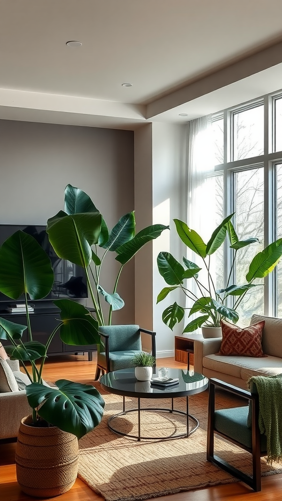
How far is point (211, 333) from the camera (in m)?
5.84
